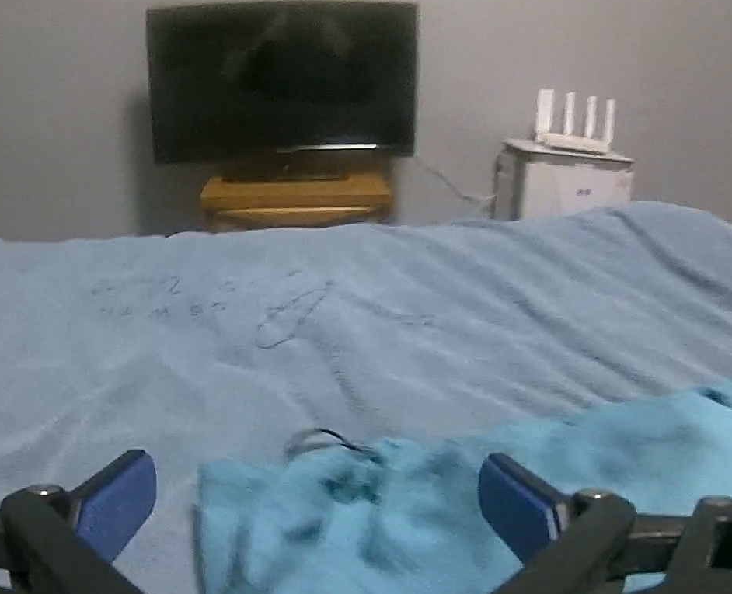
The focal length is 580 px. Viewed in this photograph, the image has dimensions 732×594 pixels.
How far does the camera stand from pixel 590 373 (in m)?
0.61

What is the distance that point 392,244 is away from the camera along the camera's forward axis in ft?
3.00

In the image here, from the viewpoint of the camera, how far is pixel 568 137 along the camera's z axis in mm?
2007

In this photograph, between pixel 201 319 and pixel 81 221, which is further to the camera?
pixel 81 221

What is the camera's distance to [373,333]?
67.9 centimetres

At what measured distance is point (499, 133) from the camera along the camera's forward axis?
2.03 meters

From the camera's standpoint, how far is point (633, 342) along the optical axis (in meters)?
0.66

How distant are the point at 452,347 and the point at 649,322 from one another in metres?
0.28

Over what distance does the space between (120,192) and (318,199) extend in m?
0.77

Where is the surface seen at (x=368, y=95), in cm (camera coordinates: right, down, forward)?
(1.7, -64.6, 179.2)

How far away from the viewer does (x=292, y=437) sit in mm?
505

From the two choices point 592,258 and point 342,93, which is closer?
point 592,258

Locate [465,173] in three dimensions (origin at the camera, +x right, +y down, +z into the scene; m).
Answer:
(0.365, -0.446, 2.063)

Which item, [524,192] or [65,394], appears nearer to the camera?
[65,394]

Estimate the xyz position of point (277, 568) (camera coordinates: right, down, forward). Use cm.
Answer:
(-4.5, 14.4, 28.4)

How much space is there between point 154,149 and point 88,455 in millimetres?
1522

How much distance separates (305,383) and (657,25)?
2.16 meters

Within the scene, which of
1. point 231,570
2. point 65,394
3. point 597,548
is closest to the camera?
point 597,548

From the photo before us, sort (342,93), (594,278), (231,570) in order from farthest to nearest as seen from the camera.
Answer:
(342,93) > (594,278) > (231,570)

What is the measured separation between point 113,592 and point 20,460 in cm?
45.9

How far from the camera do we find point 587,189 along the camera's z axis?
1835 mm

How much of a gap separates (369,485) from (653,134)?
223.0 centimetres

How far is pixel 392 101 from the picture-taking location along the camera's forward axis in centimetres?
180.6
